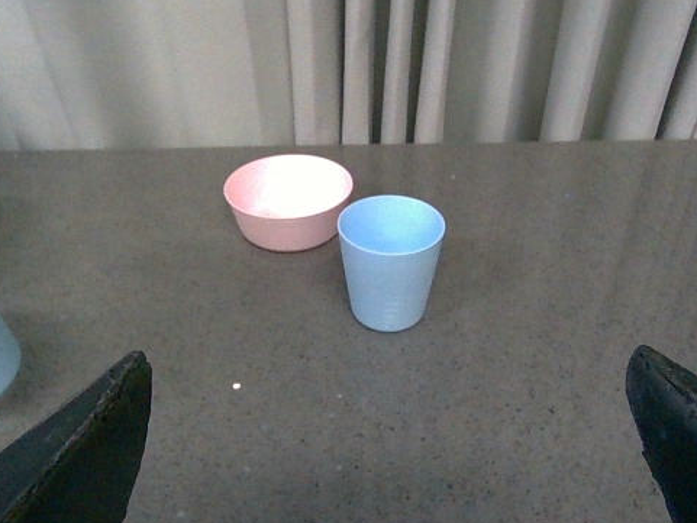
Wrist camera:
The depth of the point at (687, 155) exceeds that of the point at (76, 251) by 15.6 centimetres.
The point at (276, 358) lies at roughly 41.9 centimetres from the camera.
How much farther the point at (677, 329) is than the point at (21, 452) from the camera: 36.8 centimetres.
The photo places the point at (339, 90) at a depth of 68.1 centimetres.
Seen from the camera, the point at (351, 68) lies at a depth of 64.6 centimetres.
